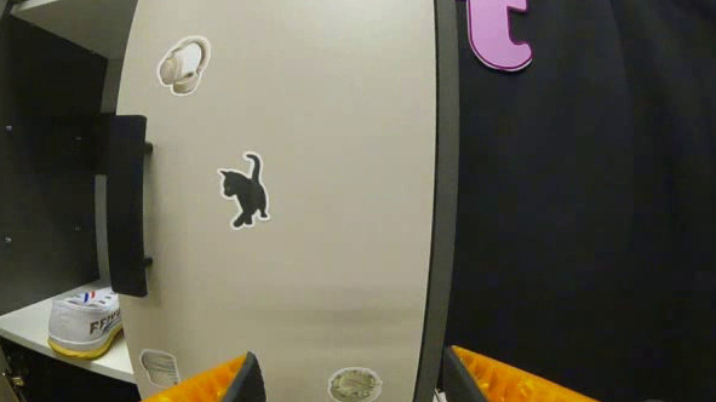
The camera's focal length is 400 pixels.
Operator: Estimate the real-world distance between the black kitten sticker located at (247, 189) and the spot at (492, 187). Answer in centimetres.
Robot: About 63.6 centimetres
Operator: The spot at (492, 187) or the spot at (233, 340), farther from camera?
Robot: The spot at (492, 187)
Operator: For the log: distance between the shoe located at (87, 322) and the spot at (585, 354), in centimetres?
Robot: About 105.8 centimetres
